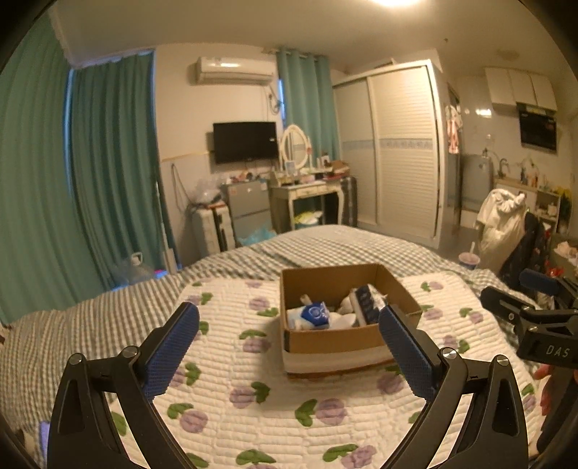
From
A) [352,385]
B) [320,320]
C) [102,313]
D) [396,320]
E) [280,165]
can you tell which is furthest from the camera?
[280,165]

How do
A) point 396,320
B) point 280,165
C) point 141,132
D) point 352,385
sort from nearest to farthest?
point 396,320 → point 352,385 → point 141,132 → point 280,165

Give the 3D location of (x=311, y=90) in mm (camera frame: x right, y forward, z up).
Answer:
(316, 2385, 1981)

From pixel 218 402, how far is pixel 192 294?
297mm

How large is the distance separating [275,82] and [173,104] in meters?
1.253

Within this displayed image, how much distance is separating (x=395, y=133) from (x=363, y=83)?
817 mm

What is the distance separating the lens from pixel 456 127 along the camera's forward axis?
1.747 metres

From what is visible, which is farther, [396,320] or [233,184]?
[233,184]

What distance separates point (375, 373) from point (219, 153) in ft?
7.273

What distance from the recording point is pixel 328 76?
2.441 metres

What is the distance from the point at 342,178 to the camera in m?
2.511

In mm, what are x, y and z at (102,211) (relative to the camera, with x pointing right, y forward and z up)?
(-1742, 1563, 296)

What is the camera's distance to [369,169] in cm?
256.3

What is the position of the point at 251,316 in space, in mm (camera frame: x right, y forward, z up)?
(-77, 458, -160)

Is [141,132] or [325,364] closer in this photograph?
[325,364]

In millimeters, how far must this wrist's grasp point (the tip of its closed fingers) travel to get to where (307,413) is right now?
247

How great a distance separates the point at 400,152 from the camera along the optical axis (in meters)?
2.123

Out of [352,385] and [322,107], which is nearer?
[352,385]

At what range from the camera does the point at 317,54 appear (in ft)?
7.349

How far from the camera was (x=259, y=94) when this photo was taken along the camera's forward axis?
7.018 feet

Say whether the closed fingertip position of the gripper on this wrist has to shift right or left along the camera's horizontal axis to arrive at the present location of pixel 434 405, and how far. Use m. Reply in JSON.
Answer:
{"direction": "right", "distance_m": 0.045}

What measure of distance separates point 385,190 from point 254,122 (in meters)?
1.715

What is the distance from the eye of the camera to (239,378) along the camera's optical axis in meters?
0.324

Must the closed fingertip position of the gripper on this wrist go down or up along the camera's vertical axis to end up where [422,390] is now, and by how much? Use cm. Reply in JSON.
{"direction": "down", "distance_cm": 2.1}

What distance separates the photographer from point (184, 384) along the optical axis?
300 millimetres

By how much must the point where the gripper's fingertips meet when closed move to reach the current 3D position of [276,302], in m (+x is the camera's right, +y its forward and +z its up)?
(-0.024, 0.380, -0.104)

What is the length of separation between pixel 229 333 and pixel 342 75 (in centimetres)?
369.0
